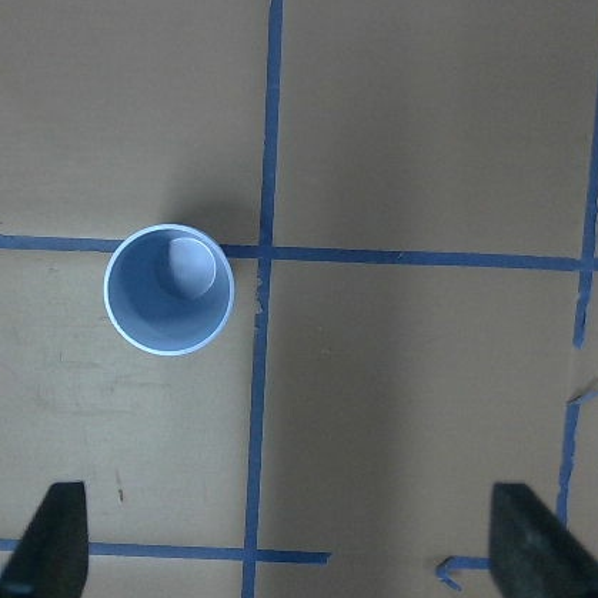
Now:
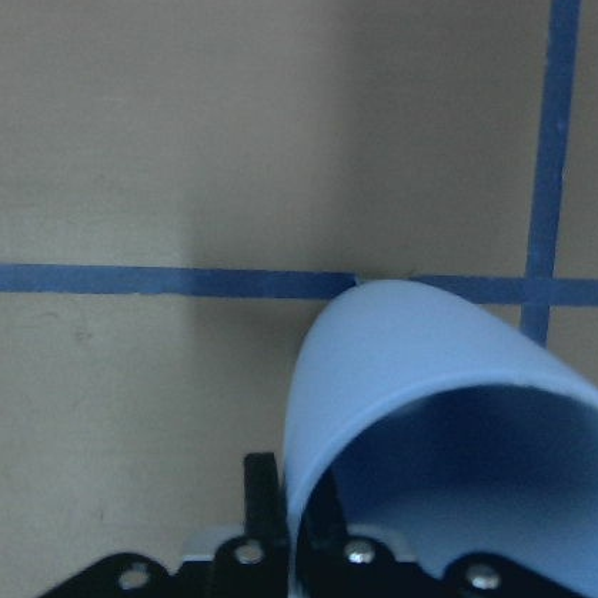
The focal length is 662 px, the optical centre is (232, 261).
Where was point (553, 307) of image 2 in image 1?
[272, 260]
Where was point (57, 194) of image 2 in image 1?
[42, 204]
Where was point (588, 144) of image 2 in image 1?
[285, 184]
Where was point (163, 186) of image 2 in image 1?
[90, 201]
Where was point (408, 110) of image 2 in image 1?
[202, 168]
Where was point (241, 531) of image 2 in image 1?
on the gripper
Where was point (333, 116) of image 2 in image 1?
[167, 170]
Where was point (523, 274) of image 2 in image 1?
[258, 243]
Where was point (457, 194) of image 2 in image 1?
[225, 207]
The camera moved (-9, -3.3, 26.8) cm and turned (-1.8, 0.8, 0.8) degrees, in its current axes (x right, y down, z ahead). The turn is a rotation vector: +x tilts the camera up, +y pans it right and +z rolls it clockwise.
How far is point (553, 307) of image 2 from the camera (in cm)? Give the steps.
In image 1: (272, 260)
Lens distortion: small
Corrected for the turn = (272, 260) rotated by (1.8, -0.8, -0.8) degrees = (263, 239)
Shift in x = 263 - 553 = -290 px
Pixels from centre = 263 - 232 = 31 px
Depth = (focal length × move right - pixels from centre × move ahead) / shift = (662 × (-9) - 31 × 26.8) / (-290) = (-5958 - 830.8) / (-290) = -6788.8 / (-290) = 23.4 cm
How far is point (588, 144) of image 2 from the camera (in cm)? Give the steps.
In image 1: (285, 184)
Lens distortion: small
Corrected for the turn = (285, 184) rotated by (1.8, -0.8, -0.8) degrees = (275, 162)
Shift in x = 275 - 588 = -313 px
Pixels from centre = 275 - 232 = 43 px
Depth = (focal length × move right - pixels from centre × move ahead) / shift = (662 × (-9) - 43 × 26.8) / (-313) = (-5958 - 1152.4) / (-313) = -7110.4 / (-313) = 22.7 cm
